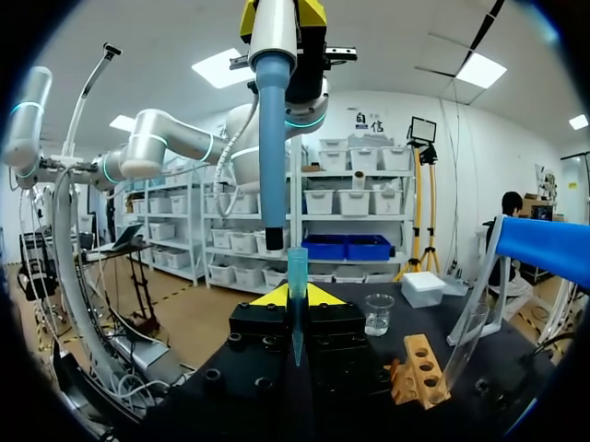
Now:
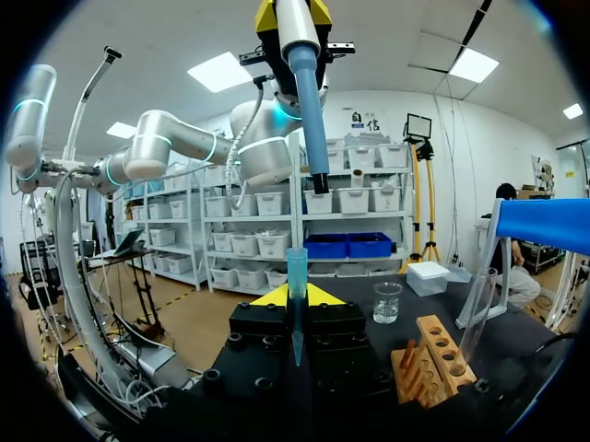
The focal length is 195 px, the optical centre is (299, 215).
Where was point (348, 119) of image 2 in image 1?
[353, 119]
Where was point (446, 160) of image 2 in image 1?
[449, 165]
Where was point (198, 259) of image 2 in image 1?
[196, 254]
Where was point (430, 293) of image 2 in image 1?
[425, 305]
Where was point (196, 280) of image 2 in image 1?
[194, 275]
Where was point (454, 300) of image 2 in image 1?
[448, 313]
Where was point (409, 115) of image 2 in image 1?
[414, 118]
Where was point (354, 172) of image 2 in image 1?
[355, 174]
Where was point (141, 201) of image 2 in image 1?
[142, 194]
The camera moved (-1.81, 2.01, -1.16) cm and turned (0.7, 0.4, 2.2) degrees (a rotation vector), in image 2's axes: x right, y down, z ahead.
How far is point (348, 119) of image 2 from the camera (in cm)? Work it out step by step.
In image 1: (353, 119)
Lens distortion: too large to triangulate
Depth by eye ≈ 225.0 cm
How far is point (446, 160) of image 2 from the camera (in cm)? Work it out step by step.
In image 1: (449, 165)
Lens distortion: too large to triangulate
Depth by eye ≈ 195.5 cm
